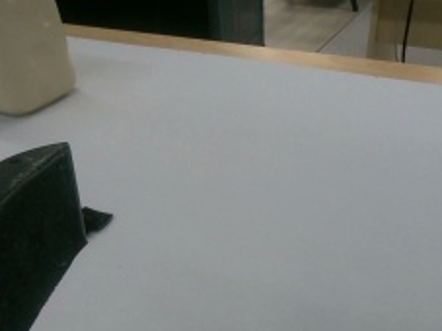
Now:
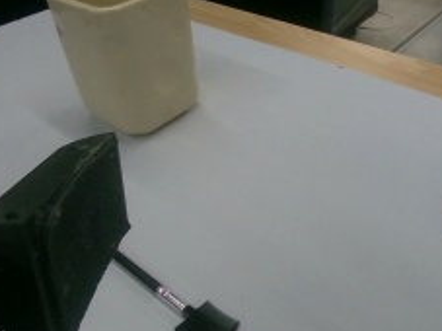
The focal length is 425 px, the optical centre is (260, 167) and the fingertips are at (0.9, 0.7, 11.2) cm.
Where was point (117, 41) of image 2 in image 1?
out of view
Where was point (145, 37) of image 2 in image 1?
[14, 18]
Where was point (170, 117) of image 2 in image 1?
[50, 99]
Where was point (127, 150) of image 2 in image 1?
[7, 128]
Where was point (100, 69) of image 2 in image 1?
out of view
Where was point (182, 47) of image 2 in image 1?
[52, 31]
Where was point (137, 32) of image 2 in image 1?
[5, 12]
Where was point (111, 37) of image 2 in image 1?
out of view
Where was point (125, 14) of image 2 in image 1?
out of view
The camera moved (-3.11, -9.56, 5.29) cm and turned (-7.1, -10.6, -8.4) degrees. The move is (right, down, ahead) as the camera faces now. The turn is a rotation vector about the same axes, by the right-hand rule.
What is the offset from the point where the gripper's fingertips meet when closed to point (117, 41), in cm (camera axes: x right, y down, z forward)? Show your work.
Same point in image 1: out of view, so can't triangulate
Depth ≈ 28.7 cm
Right of the camera = (x − centre x) × depth ÷ focal length = (117 − 260) × 28.7 ÷ 425 = -9.7 cm
Down from the camera = (y − centre y) × depth ÷ focal length = (41 − 167) × 28.7 ÷ 425 = -8.5 cm
Offset = (right, down, depth) − fingertips = (-9.7, -8.5, 28.7) − (0.9, 0.7, 11.2) = (-10.6, -9.2, 17.5) cm
Would the fingertips close on that exact spot? no
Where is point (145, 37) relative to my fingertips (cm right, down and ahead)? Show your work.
Same point in image 1: (14, 18)
Lens distortion: small
With the camera's turn undone = (14, 18) rotated by (7.1, 10.6, 8.4) degrees = (126, -58)
Disparity in y = -58 − 37 = -95 px
Pixels from centre = -58 − 167 = -225 px
Depth = (focal length × move down − pixels from centre × move ahead) ÷ disparity = (425 × (-9.56) − (-225) × 5.29) ÷ (-95) = (-4063 − (-1190.25)) ÷ (-95) = -2872.75 ÷ (-95) = 30.2 cm
Right of the camera = (x − centre x) × depth ÷ focal length = (145 − 260) × 30.2 ÷ 425 = -8.2 cm
Down from the camera = (y − centre y) × depth ÷ focal length = (37 − 167) × 30.2 ÷ 425 = -9.2 cm
Offset = (right, down, depth) − fingertips = (-8.2, -9.2, 30.2) − (0.9, 0.7, 11.2) = (-9.1, -9.9, 19.0) cm
Would the fingertips close on that exact spot? no
